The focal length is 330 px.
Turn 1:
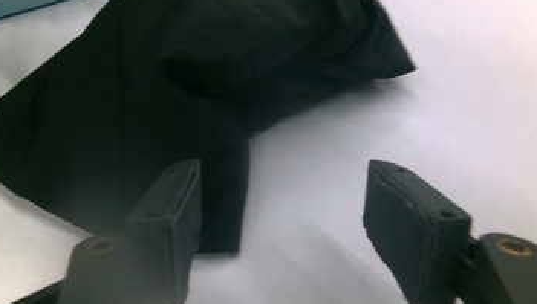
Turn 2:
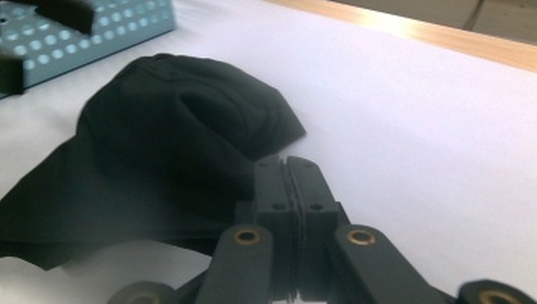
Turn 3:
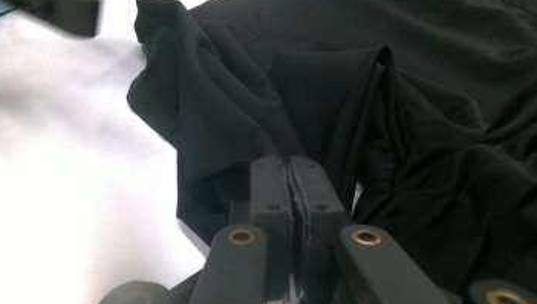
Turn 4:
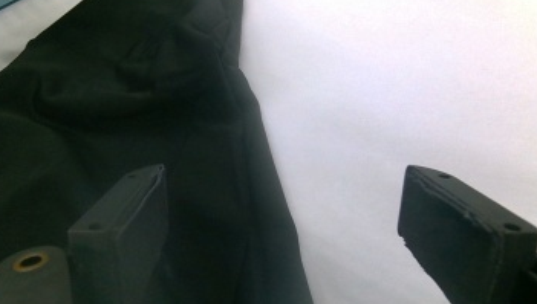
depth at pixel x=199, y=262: 5.8in
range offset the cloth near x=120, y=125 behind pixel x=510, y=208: 2.1in
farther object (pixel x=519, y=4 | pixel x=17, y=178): pixel x=519, y=4
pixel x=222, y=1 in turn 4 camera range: 10.9in
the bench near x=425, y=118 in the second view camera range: 10.2in
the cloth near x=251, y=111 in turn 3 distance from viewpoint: 6.5in
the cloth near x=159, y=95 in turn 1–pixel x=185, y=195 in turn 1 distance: 2.9in
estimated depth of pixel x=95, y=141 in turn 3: 7.2in
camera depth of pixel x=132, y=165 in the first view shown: 5.5in
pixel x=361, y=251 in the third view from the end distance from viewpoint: 2.5in
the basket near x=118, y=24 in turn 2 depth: 14.8in
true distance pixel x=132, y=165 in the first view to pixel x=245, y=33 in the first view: 2.9in
